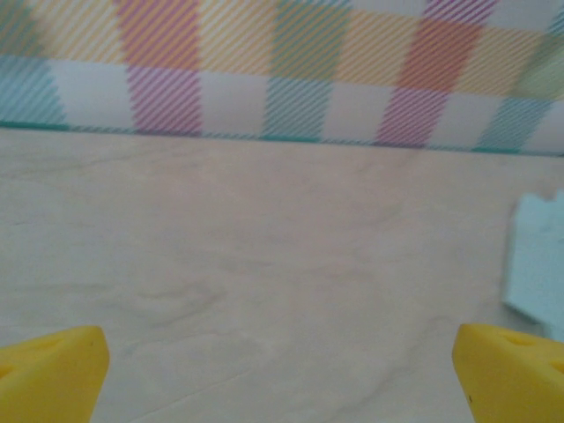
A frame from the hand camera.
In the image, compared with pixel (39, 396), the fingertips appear higher.
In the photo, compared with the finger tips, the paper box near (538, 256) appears higher.
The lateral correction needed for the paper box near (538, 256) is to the right.
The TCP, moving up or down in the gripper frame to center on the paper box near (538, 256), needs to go 5.6 inches down.
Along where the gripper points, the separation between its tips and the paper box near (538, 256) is 10.2 inches.
